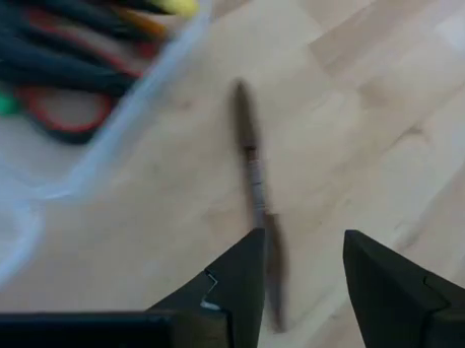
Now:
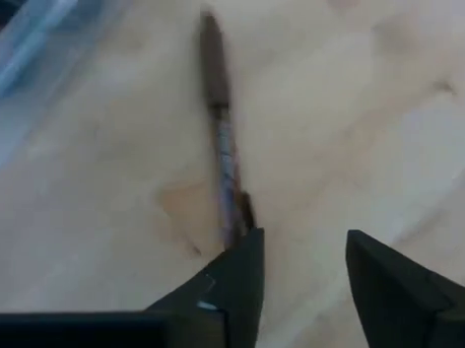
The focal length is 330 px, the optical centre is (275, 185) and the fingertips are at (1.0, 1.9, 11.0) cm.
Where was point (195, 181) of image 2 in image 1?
[233, 205]
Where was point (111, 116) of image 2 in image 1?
[169, 156]
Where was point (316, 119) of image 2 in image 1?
[321, 156]
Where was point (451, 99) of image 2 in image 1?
[421, 141]
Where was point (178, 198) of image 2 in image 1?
[221, 219]
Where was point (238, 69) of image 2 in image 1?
[263, 121]
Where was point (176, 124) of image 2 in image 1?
[217, 162]
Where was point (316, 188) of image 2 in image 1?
[325, 209]
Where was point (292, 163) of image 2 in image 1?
[306, 191]
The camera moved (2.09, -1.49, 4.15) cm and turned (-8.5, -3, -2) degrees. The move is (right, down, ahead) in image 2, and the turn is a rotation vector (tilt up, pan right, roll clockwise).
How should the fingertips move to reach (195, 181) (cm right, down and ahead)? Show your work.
Same point in image 1: (233, 205)
Lens distortion: small
With the camera's turn undone = (233, 205) rotated by (8.5, 3, 2) degrees = (251, 155)
Disparity in x = 251 − 195 = 56 px
Pixels from centre = 251 − 275 = -24 px
Depth = (focal length × move right − pixels from centre × move ahead) / disparity = (330 × 2.09 − (-24) × 4.15) / 56 = (689.7 − (-99.6)) / 56 = 789.3 / 56 = 14.1 cm
Right of the camera = (x − centre x) × depth / focal length = (195 − 275) × 14.1 / 330 = -3.4 cm
Down from the camera = (y − centre y) × depth / focal length = (181 − 185) × 14.1 / 330 = -0.2 cm
From the fingertips = (right, down, depth) − fingertips = (-3.4, -0.2, 14.1) − (1.0, 1.9, 11.0) = (-4.4, -2.1, 3.1) cm
Between the fingers? no
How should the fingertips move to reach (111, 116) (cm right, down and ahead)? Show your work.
Same point in image 1: (169, 156)
Lens distortion: small
With the camera's turn undone = (169, 156) rotated by (8.5, 3, 2) degrees = (187, 103)
Disparity in x = 187 − 111 = 76 px
Pixels from centre = 187 − 275 = -88 px
Depth = (focal length × move right − pixels from centre × move ahead) / disparity = (330 × 2.09 − (-88) × 4.15) / 76 = (689.7 − (-365.2)) / 76 = 1054.9 / 76 = 13.9 cm
Right of the camera = (x − centre x) × depth / focal length = (111 − 275) × 13.9 / 330 = -6.9 cm
Down from the camera = (y − centre y) × depth / focal length = (116 − 185) × 13.9 / 330 = -2.9 cm
From the fingertips = (right, down, depth) − fingertips = (-6.9, -2.9, 13.9) − (1.0, 1.9, 11.0) = (-7.9, -4.8, 2.9) cm
Between the fingers? no
